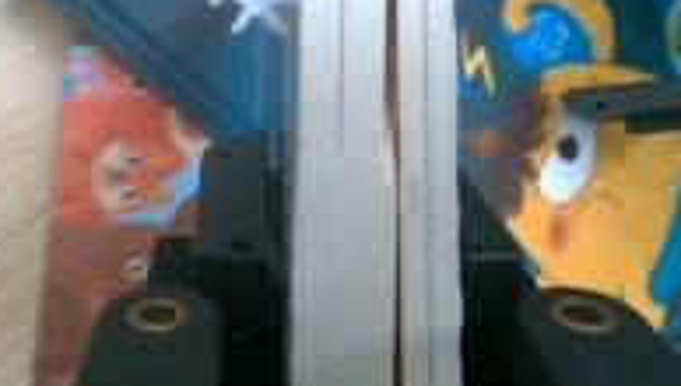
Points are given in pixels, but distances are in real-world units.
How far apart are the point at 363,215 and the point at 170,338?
0.022 metres

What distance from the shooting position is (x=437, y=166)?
0.077 metres

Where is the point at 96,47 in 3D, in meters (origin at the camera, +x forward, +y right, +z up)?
(0.207, -0.069, 0.041)

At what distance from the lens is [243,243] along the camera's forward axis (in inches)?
3.33

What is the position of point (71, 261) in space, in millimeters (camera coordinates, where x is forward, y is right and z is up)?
(202, -74, -19)

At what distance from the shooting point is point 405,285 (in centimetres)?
7.5

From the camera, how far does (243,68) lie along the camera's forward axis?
0.707 feet

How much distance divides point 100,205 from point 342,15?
0.484ft

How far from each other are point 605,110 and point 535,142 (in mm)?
25

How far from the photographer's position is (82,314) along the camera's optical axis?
20.2 cm

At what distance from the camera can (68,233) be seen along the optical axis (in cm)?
20.2

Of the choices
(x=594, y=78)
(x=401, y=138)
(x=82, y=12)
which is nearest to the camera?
(x=401, y=138)

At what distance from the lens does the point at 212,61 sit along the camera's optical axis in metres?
0.212

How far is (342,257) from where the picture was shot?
0.073 meters

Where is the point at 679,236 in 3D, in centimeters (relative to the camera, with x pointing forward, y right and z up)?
(27.1, 11.2, -1.5)

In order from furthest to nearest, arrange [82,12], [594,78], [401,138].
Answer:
[594,78] → [82,12] → [401,138]

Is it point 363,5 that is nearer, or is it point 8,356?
point 363,5

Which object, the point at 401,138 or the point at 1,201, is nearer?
the point at 401,138

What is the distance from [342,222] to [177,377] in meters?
0.021

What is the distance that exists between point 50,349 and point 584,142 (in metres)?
0.178

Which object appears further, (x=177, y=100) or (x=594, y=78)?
(x=594, y=78)

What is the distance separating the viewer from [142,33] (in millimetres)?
205

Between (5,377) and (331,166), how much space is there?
178 millimetres
